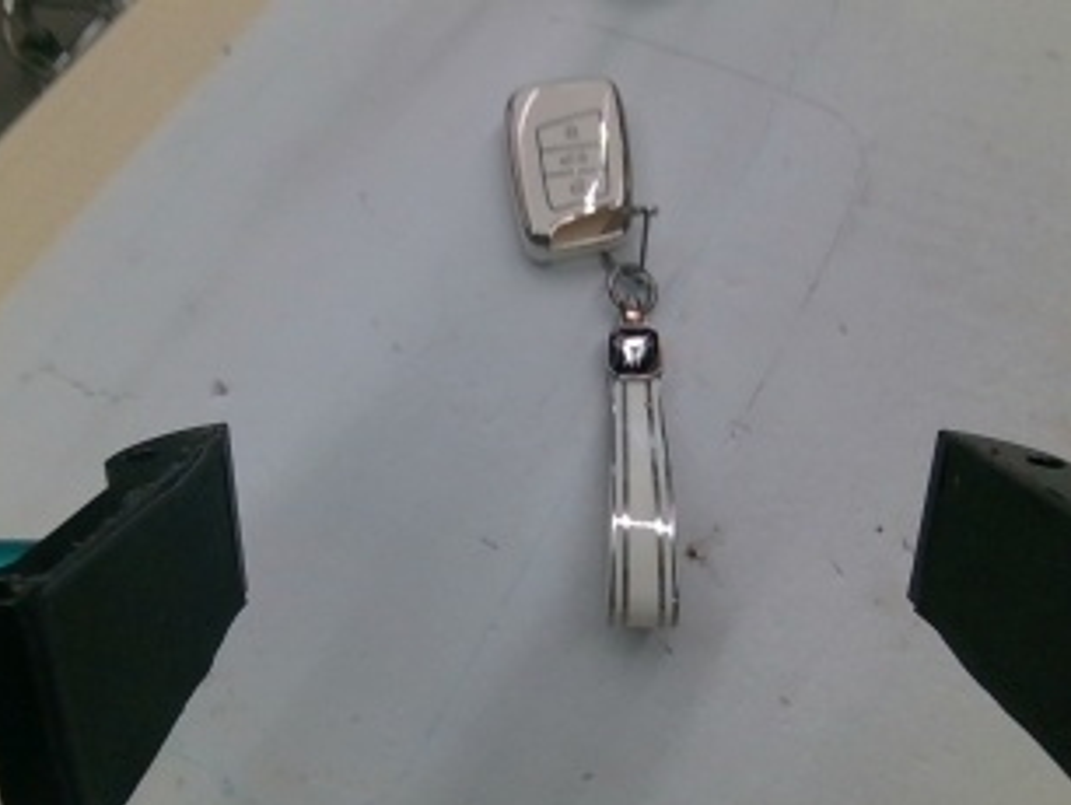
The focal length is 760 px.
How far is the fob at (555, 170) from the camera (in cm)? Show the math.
Physical size ≈ 3.8 cm
Endpoints: (511, 175), (626, 163)
Size in pixels = √((626 - 511)² + (175 - 163)²) = 116 px
Distance = focal length × physical size / size in pixels = 760 × 3.8 / 116 = 24.9 cm
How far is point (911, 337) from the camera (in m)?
0.231
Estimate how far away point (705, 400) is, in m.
0.229
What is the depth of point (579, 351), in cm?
23.8
